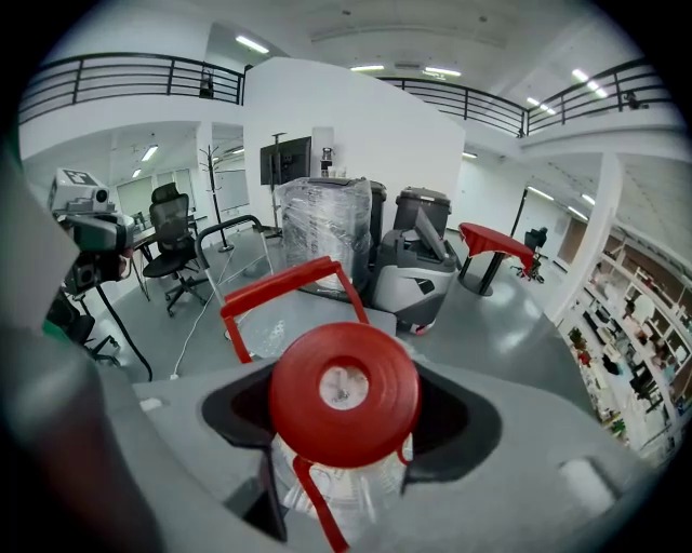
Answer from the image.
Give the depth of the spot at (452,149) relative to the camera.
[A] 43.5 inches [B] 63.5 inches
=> [B]
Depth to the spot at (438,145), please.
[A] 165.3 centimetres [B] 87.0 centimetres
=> [A]
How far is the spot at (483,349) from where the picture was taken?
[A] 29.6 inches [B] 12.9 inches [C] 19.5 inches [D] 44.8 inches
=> [D]
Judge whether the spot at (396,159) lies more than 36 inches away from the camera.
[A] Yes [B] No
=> [A]
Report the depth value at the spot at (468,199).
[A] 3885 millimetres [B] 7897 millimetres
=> [A]
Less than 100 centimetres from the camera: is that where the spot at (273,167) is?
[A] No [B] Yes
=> [A]
